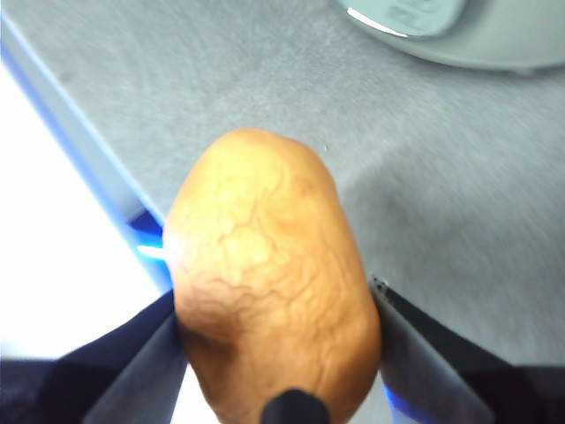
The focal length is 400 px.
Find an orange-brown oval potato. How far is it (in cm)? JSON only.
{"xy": [277, 315], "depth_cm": 8.6}
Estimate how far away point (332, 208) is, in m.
0.102
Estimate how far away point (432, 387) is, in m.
0.088
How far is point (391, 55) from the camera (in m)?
0.240
